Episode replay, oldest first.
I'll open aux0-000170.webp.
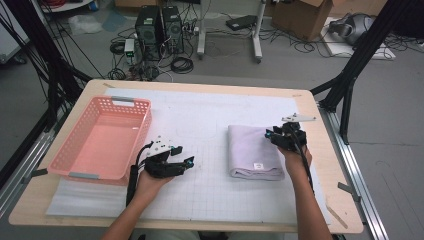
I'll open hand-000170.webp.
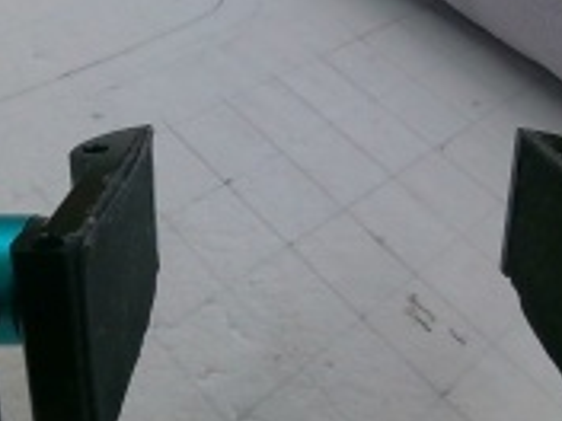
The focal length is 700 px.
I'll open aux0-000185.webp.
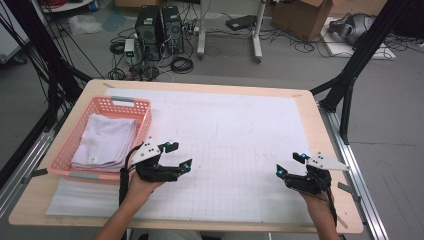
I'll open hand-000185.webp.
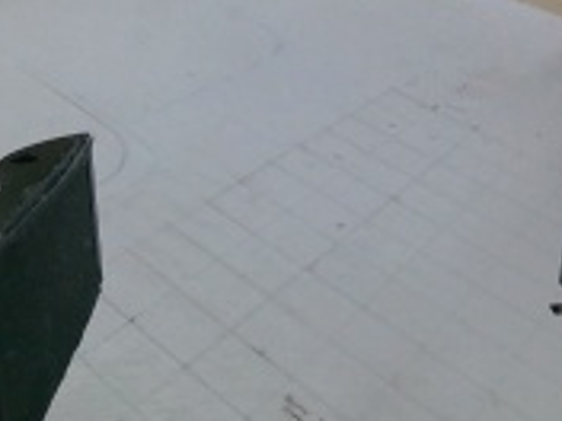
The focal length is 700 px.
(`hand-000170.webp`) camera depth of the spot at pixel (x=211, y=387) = 14.3 centimetres
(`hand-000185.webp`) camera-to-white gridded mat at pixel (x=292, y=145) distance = 30.5 centimetres
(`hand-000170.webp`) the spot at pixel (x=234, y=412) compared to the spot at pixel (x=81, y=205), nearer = the spot at pixel (x=81, y=205)
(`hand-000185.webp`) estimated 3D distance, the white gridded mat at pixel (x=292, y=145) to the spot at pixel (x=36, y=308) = 23.1 centimetres
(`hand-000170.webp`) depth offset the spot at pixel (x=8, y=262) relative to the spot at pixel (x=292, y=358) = -7.4 centimetres
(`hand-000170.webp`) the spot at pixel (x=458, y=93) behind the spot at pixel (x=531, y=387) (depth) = 6.2 centimetres
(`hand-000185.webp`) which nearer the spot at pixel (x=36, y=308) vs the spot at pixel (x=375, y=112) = the spot at pixel (x=36, y=308)
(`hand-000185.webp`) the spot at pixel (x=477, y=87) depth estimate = 37.4 centimetres
